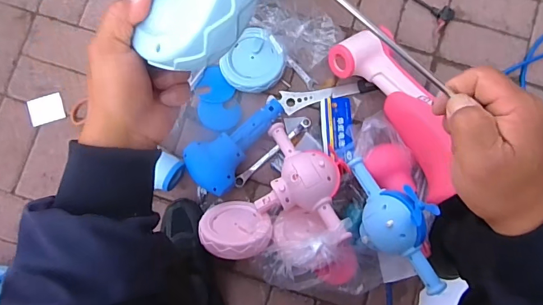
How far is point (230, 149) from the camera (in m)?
0.817
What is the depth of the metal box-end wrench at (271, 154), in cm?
88.1
